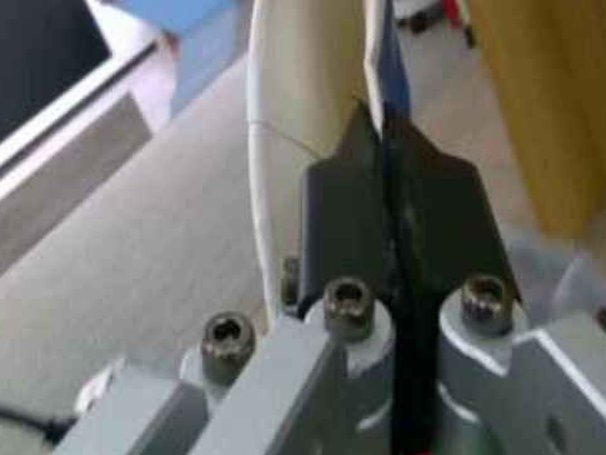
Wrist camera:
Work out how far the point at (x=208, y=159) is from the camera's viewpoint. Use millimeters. 2259 mm.
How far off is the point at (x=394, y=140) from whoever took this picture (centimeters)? 13 cm.
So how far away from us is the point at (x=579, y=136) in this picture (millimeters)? 793 mm.
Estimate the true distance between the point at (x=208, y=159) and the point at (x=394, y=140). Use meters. 2.17 m.
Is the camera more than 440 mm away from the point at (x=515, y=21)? Yep.
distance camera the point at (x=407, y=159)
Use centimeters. 12 cm.
